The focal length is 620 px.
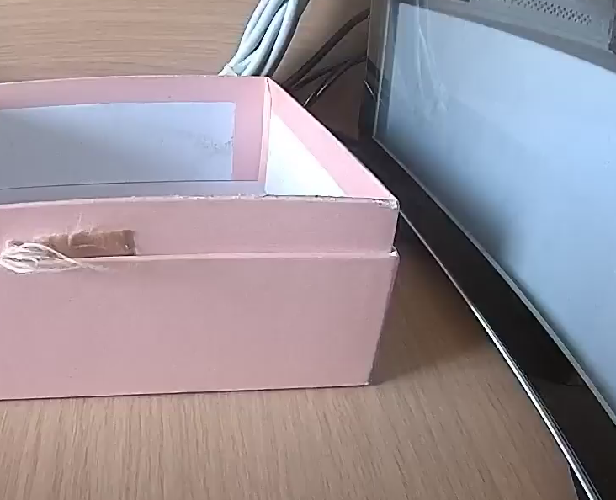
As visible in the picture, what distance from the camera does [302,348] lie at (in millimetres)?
204

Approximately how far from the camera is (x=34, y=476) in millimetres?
158

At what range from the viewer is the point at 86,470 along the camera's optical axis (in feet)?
0.54

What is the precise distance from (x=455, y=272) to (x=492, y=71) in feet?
0.27

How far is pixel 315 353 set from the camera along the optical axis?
20.6cm

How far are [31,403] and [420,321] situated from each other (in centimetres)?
15.9

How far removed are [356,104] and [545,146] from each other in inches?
9.13

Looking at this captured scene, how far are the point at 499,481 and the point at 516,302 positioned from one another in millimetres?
60

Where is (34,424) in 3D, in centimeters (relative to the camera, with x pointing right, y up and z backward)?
(-8.5, -5.3, -17.7)

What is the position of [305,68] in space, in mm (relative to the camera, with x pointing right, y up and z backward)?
(2, 120, -406)

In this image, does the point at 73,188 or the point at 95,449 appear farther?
the point at 73,188

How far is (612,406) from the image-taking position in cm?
16.2

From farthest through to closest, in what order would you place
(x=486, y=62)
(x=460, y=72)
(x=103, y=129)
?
(x=103, y=129) > (x=460, y=72) > (x=486, y=62)

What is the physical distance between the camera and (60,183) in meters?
0.34

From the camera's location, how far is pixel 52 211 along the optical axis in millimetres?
163

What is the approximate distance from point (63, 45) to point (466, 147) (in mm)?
279

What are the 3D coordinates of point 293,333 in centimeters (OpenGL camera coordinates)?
(-0.5, -2.7, -20.1)

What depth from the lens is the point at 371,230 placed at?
0.633ft

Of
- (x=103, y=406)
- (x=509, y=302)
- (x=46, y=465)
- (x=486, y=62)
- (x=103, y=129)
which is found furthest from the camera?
(x=103, y=129)

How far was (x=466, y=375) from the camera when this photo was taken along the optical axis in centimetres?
23.4

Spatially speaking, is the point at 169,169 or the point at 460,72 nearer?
the point at 460,72

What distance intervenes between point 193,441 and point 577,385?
11.8cm

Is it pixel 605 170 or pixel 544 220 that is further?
pixel 544 220
